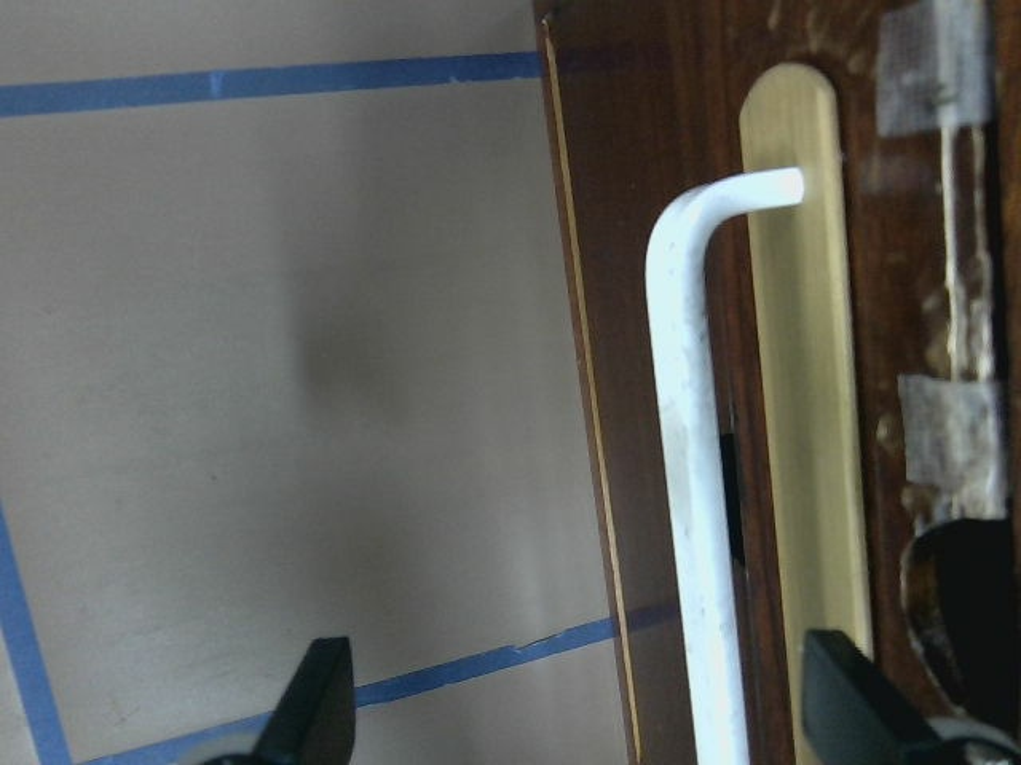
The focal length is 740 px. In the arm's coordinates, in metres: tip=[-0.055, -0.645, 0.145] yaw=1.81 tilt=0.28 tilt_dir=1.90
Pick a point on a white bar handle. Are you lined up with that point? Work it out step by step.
White bar handle: at (675, 262)
Spot straight below the gripper: (446, 496)
Gap right in the image ≈ 0.020 m
Gap up in the image ≈ 0.083 m
Image right, in the arm's axes = (cos(yaw), sin(yaw)) = (cos(1.81), sin(1.81)) = (-0.237, 0.972)
Image up, in the arm's axes = (-sin(yaw), cos(yaw)) = (-0.972, -0.237)
Move = gap right × image right + gap up × image up = 0.020 × (-0.237, 0.972) + 0.083 × (-0.972, -0.237) = (-0.085, 0.000) m
Target = tip + move = (-0.055, -0.645) + (-0.085, 0.000) = (-0.140, -0.645) m
Distance to move = √((-0.085)² + 0.000²) = 0.085 m
Lined up (within 0.02 m)? 0.085 ≥ 0.02, so no
